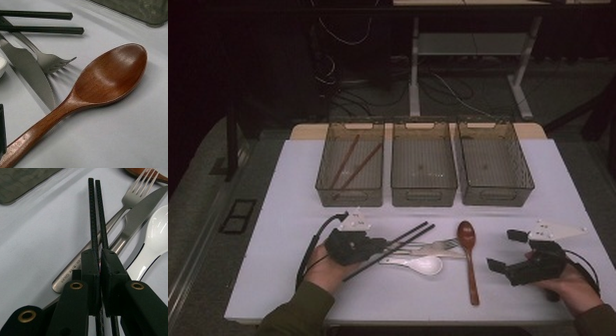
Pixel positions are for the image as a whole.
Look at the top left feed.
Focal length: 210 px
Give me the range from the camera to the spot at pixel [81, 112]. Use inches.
6.3
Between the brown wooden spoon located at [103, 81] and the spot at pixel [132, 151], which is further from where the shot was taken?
brown wooden spoon located at [103, 81]
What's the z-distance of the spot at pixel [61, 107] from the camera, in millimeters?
154
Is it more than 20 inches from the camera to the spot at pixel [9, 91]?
no
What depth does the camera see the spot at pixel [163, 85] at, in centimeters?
16.6
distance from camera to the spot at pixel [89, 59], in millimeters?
200
